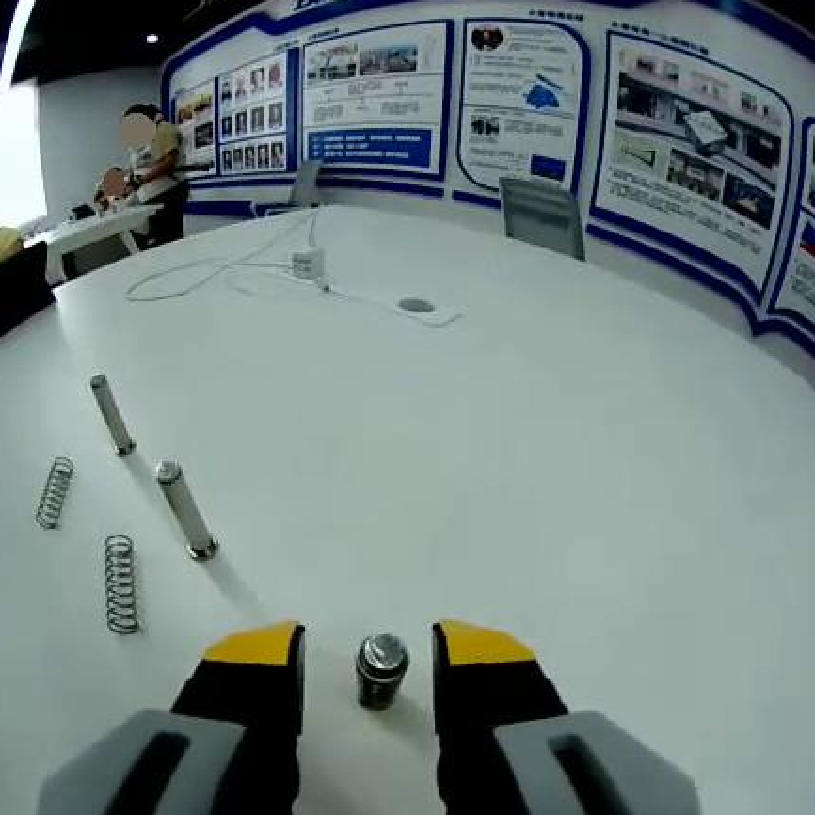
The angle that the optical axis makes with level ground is 36°.
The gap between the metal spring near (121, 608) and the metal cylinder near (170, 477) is 3.3 centimetres.
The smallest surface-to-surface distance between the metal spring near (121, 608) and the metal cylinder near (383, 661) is 10.5 centimetres.
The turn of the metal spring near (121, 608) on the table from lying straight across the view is 61°.
